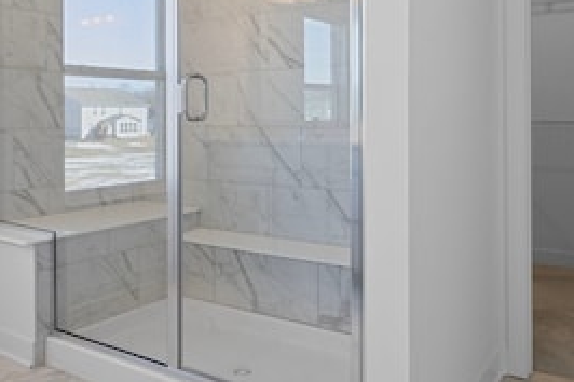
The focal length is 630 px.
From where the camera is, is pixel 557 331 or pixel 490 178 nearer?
pixel 490 178

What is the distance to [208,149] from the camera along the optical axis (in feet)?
8.60

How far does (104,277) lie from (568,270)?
11.5 ft

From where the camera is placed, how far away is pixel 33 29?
120 inches

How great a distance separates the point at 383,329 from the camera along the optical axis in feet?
6.20

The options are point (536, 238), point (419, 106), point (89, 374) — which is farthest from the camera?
point (536, 238)

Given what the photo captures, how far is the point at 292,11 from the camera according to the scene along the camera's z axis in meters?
2.47

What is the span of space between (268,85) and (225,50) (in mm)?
235

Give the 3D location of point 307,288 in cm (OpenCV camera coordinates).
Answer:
(7, 37, 254)

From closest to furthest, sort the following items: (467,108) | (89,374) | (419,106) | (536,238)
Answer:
1. (419,106)
2. (467,108)
3. (89,374)
4. (536,238)

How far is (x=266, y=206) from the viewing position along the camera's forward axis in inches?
107

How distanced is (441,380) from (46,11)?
2.45m

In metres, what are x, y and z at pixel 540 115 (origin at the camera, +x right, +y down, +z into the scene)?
(1.93, -0.61, 4.98)

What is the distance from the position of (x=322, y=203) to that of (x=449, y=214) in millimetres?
495

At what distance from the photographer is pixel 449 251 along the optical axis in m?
2.18

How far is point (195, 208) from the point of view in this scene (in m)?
2.66

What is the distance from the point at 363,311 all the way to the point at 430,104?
0.66 m

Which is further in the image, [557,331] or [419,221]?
[557,331]

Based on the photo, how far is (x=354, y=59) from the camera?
6.57 feet

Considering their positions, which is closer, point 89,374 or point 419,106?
point 419,106

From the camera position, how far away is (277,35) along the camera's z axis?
99.2 inches

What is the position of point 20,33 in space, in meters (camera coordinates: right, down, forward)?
(-1.38, -0.82, 3.08)

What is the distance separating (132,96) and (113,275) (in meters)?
0.83
